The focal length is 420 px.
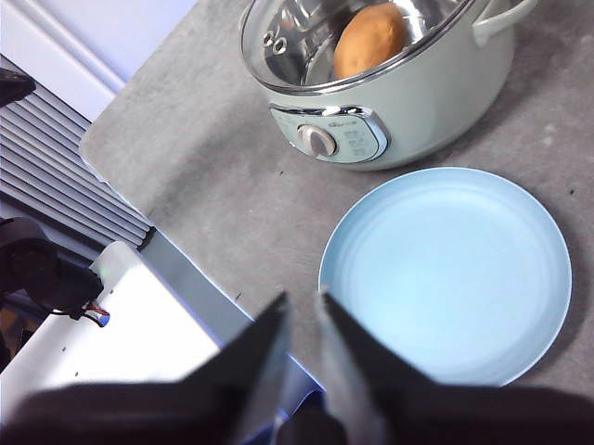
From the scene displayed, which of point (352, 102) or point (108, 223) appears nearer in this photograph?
point (352, 102)

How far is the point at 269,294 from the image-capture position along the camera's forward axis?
439mm

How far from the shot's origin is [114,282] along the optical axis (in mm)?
591

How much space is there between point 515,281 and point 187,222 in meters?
0.39

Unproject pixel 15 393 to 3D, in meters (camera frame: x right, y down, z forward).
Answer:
(-0.399, 0.238, 0.576)

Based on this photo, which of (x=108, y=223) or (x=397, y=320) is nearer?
(x=397, y=320)

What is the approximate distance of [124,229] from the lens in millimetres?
1675

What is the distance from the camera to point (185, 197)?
57.5 centimetres

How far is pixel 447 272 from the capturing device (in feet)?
1.18

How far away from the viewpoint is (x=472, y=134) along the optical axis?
413 millimetres

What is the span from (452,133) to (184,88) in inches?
19.25

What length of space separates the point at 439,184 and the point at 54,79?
1344mm

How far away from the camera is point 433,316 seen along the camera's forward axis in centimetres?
34.8

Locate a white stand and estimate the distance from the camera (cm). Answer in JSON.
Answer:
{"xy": [94, 344], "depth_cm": 55.2}

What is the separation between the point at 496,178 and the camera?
356 mm

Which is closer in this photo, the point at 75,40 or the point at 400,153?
the point at 400,153

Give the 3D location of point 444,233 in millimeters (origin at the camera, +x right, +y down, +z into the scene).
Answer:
(125, 11, 376)

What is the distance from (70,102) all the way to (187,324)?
3.857 feet
